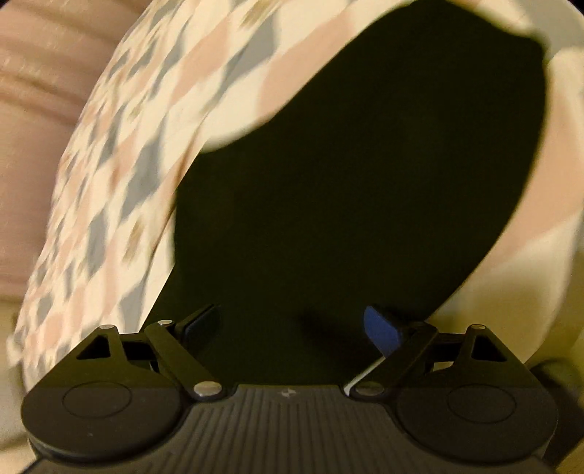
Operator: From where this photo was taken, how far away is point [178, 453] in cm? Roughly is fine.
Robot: approximately 4 centimeters
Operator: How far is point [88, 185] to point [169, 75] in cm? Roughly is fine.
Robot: approximately 39 centimeters
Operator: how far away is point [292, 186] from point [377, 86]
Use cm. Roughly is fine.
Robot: approximately 13 centimeters
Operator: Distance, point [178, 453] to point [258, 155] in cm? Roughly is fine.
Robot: approximately 27 centimeters
